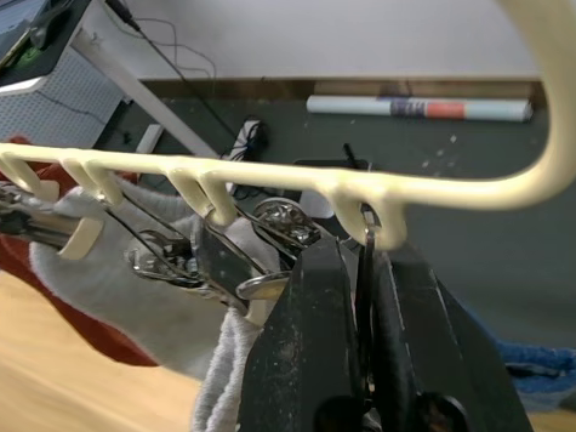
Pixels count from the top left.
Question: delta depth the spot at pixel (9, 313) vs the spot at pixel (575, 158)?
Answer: Roughly 0.492 metres farther from the camera.

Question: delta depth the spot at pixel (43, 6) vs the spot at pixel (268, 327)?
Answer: Roughly 1.003 metres farther from the camera.

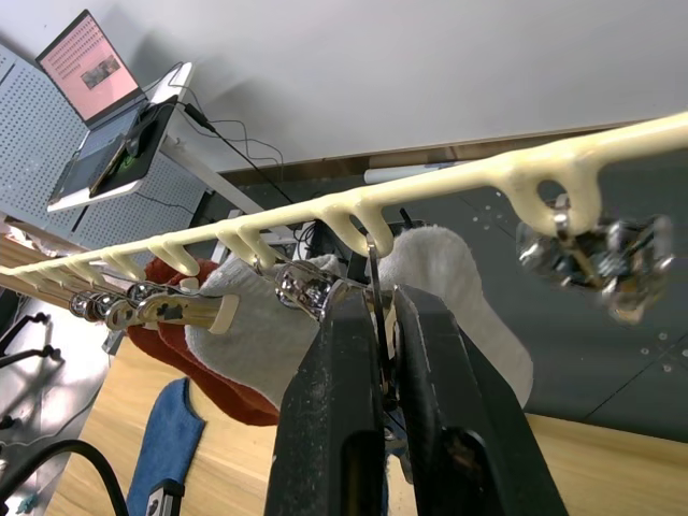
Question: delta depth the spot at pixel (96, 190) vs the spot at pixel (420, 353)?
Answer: Roughly 0.989 metres farther from the camera.

